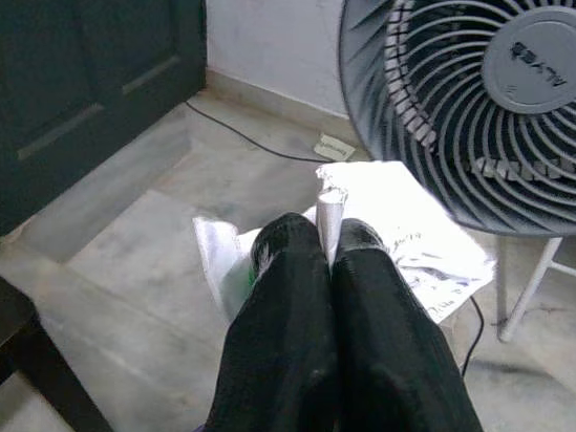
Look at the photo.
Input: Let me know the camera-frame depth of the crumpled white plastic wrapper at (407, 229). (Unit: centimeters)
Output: About 12.3 centimeters
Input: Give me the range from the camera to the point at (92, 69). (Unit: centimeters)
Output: About 93.7 centimeters
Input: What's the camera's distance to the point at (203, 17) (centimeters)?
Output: About 120.3 centimeters
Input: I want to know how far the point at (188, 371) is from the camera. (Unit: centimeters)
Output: About 78.7 centimeters
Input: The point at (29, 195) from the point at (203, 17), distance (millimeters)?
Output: About 674 millimeters
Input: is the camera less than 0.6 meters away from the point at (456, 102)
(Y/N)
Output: Y
